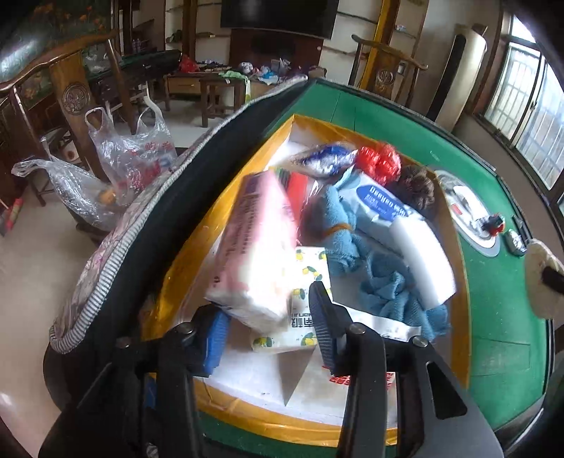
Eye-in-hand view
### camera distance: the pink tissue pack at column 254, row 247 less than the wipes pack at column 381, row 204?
yes

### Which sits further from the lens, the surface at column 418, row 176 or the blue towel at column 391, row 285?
the surface at column 418, row 176

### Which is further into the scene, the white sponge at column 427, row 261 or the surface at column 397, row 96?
the surface at column 397, row 96

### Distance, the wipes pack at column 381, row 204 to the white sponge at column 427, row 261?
3.4in

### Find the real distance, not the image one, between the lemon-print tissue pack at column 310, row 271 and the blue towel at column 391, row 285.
2.3in

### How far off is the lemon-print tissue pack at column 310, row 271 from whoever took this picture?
5.6in

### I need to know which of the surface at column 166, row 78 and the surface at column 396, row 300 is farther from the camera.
the surface at column 166, row 78

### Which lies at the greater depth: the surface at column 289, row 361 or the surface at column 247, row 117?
the surface at column 247, row 117

